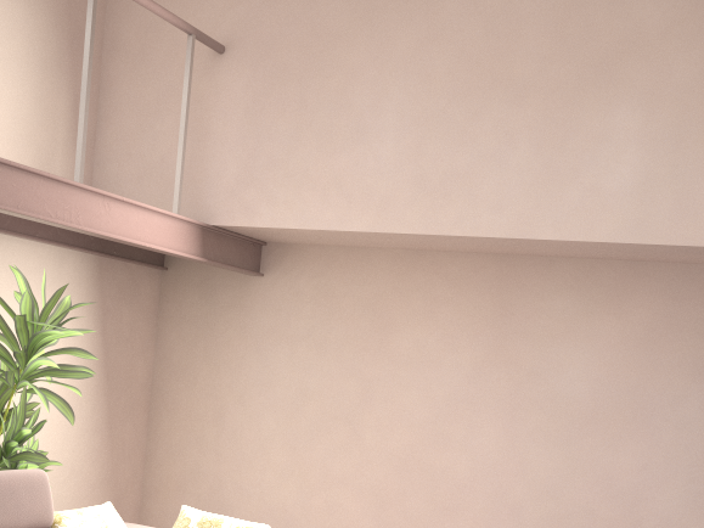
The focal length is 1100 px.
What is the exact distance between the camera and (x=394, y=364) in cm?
649

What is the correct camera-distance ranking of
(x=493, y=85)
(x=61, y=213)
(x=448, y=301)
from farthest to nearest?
1. (x=448, y=301)
2. (x=493, y=85)
3. (x=61, y=213)

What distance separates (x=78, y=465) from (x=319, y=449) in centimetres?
144

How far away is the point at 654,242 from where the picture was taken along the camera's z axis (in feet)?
17.6

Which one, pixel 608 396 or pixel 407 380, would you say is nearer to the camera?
pixel 608 396

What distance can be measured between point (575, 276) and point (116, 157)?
8.87 ft

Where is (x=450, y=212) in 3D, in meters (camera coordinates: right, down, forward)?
(0.49, -0.25, 5.76)

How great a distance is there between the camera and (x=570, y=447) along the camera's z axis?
6043 millimetres

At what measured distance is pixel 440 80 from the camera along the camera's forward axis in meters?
5.87

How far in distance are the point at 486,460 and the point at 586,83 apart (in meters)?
2.06

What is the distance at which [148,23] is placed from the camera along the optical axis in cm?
658

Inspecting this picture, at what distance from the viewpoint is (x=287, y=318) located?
678 centimetres

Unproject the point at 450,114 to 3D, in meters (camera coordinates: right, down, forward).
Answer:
(0.49, -0.72, 5.83)

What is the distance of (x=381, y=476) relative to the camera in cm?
643

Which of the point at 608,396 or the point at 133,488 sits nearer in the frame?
the point at 608,396

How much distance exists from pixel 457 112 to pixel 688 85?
3.59 ft

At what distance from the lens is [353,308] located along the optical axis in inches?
261

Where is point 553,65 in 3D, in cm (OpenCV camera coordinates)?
(96, -93, 566)

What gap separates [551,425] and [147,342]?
2.61 meters

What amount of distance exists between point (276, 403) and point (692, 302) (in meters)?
2.46

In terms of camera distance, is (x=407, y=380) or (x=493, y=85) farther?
(x=407, y=380)

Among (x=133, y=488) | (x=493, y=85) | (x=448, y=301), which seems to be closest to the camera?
(x=493, y=85)

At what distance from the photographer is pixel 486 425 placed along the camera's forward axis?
623cm
